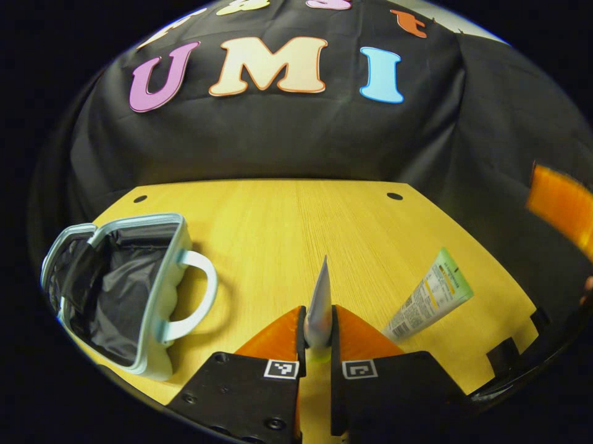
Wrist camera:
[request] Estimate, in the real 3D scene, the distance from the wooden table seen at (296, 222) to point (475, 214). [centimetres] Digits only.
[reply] 67.1
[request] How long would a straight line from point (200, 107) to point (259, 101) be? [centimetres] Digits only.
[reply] 19.2
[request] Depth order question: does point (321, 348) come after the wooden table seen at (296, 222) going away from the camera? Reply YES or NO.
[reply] NO.
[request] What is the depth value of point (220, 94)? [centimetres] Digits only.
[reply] 44.5
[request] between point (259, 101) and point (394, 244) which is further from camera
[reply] point (259, 101)
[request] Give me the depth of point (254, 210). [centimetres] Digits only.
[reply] 46.4
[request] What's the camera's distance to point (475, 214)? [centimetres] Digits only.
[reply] 51.6
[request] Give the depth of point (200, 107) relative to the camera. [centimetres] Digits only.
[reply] 46.4
